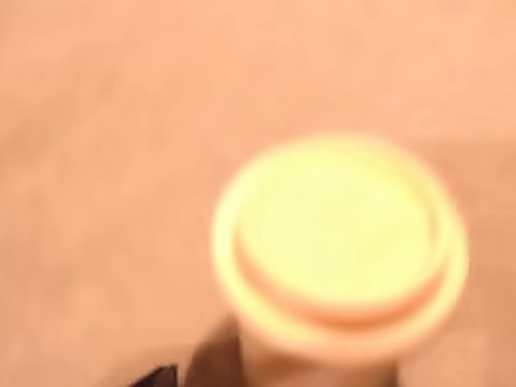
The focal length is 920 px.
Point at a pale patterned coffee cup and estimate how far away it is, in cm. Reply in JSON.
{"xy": [336, 230], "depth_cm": 12.5}
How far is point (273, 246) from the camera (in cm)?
12.3
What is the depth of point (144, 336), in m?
0.157
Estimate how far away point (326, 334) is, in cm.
11.9
